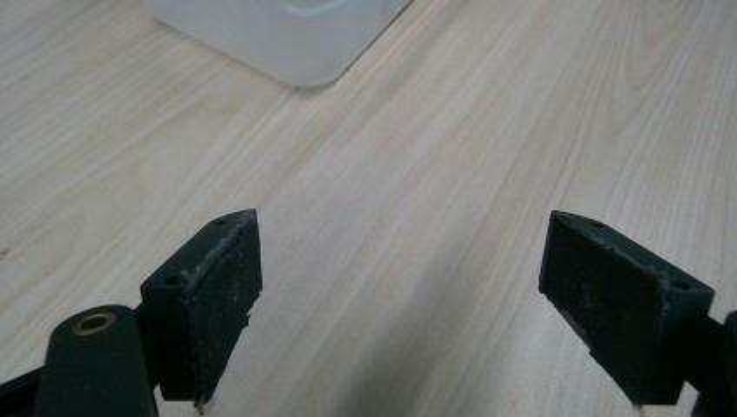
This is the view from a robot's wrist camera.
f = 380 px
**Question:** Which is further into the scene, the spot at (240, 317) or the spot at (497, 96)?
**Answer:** spot at (497, 96)

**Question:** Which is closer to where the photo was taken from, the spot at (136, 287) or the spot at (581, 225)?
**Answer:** spot at (581, 225)

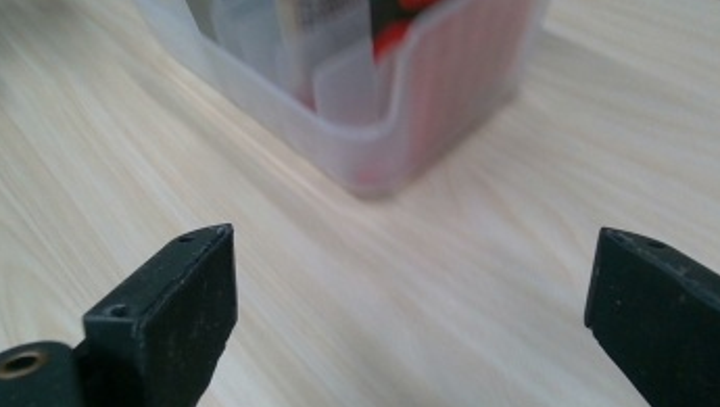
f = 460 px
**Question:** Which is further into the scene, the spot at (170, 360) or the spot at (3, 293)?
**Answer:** spot at (3, 293)

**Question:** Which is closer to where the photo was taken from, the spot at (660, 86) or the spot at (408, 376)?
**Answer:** spot at (408, 376)

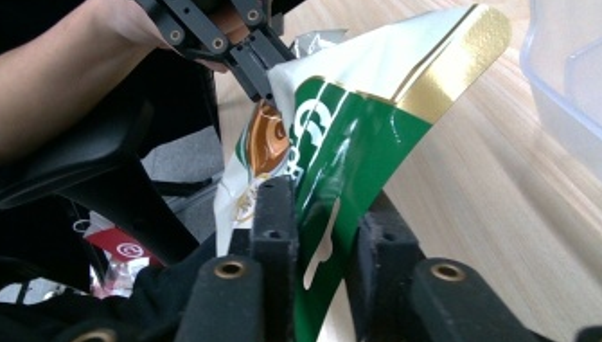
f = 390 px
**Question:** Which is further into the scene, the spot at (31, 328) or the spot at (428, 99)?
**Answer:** spot at (31, 328)

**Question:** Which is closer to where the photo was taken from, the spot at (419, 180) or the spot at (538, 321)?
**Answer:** spot at (538, 321)

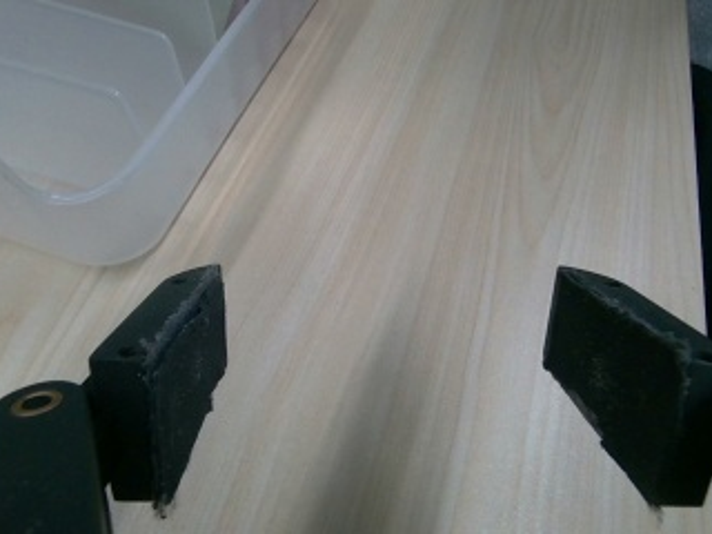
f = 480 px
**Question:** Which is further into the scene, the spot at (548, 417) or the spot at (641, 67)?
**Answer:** spot at (641, 67)

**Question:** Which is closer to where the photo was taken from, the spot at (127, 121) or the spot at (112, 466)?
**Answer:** spot at (112, 466)

